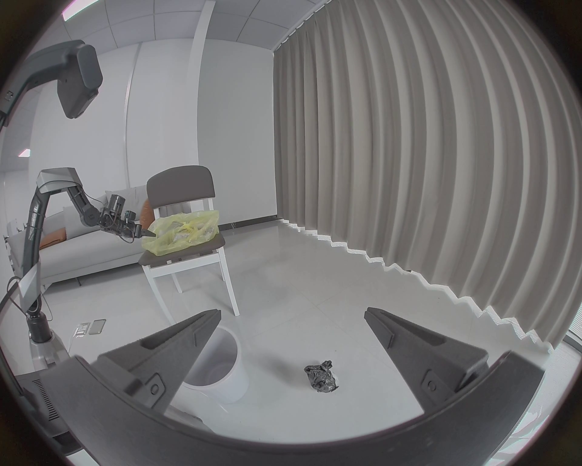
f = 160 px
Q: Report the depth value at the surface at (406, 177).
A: 88.5 cm
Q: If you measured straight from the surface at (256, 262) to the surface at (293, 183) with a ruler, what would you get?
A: 119.8 cm
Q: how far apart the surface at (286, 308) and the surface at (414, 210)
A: 104.3 cm
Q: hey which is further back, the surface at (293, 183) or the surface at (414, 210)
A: The surface at (293, 183)
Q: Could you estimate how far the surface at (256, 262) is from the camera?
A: 133.6 cm
